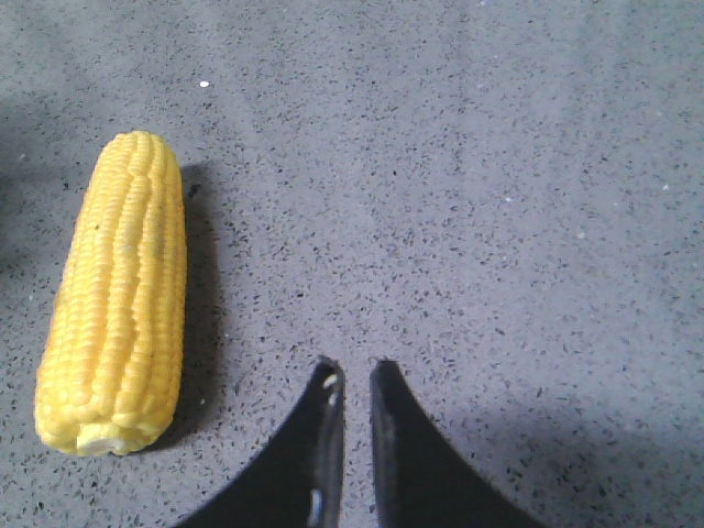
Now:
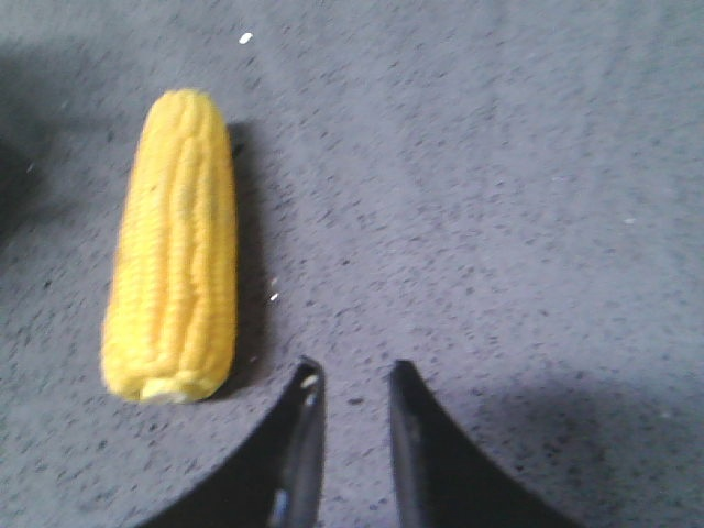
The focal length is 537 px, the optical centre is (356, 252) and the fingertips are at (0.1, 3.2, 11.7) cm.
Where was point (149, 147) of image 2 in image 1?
[95, 188]
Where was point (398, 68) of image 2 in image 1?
[353, 104]
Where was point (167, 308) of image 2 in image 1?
[103, 347]
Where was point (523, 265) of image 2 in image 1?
[479, 285]
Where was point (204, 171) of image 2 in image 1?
[150, 208]
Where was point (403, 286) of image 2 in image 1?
[358, 315]
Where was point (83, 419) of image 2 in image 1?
[20, 480]
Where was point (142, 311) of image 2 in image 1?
[77, 351]
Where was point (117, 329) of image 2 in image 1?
[50, 373]
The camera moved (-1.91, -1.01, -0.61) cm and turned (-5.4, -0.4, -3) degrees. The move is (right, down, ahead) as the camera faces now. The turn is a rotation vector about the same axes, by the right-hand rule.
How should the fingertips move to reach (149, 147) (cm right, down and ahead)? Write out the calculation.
Match in image 1: (95, 188)
Lens distortion: small
Without the rotation = (95, 188) rotated by (5.4, 0.4, 3) degrees = (100, 122)
Disparity in x = 100 − 149 = -49 px
Pixels from centre = 100 − 356 = -256 px
Depth = (focal length × move right − pixels from centre × move ahead) ÷ disparity = (537 × (-1.91) − (-256) × (-0.61)) ÷ (-49) = (-1025.67 − 156.16) ÷ (-49) = -1181.83 ÷ (-49) = 24.1 cm
Right of the camera = (x − centre x) × depth ÷ focal length = (149 − 356) × 24.1 ÷ 537 = -9.3 cm
Down from the camera = (y − centre y) × depth ÷ focal length = (147 − 252) × 24.1 ÷ 537 = -4.7 cm
Offset = (right, down, depth) − fingertips = (-9.3, -4.7, 24.1) − (0.1, 3.2, 11.7) = (-9.4, -7.9, 12.4) cm
Between the fingers? no
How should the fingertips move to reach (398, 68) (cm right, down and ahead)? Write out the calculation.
Match in image 1: (353, 104)
Lens distortion: small
Without the rotation = (353, 104) rotated by (5.4, 0.4, 3) degrees = (366, 48)
Disparity in x = 366 − 398 = -32 px
Pixels from centre = 366 − 356 = 10 px
Depth = (focal length × move right − pixels from centre × move ahead) ÷ disparity = (537 × (-1.91) − 10 × (-0.61)) ÷ (-32) = (-1025.67 − (-6.1)) ÷ (-32) = -1019.57 ÷ (-32) = 31.9 cm
Right of the camera = (x − centre x) × depth ÷ focal length = (398 − 356) × 31.9 ÷ 537 = 2.5 cm
Down from the camera = (y − centre y) × depth ÷ focal length = (68 − 252) × 31.9 ÷ 537 = -10.9 cm
Offset = (right, down, depth) − fingertips = (2.5, -10.9, 31.9) − (0.1, 3.2, 11.7) = (2.4, -14.1, 20.2) cm
Between the fingers? no
